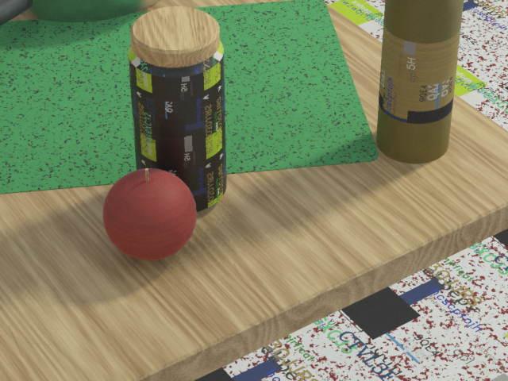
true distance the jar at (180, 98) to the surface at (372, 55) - 31 centimeters
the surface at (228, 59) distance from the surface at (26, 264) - 32 centimeters
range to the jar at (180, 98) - 97 centimeters
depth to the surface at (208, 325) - 95 centimeters
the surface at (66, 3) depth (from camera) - 124 centimeters
